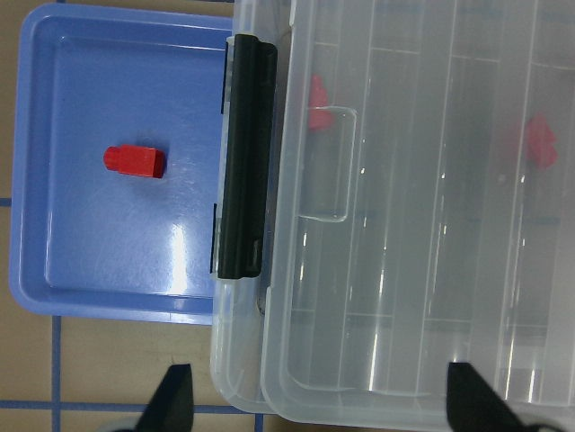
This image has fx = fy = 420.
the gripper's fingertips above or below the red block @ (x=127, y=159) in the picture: below
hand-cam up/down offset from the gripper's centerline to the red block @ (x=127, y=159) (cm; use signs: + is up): 9
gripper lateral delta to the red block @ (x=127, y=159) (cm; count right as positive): -19
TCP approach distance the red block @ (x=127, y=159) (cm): 29
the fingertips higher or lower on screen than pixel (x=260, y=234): lower
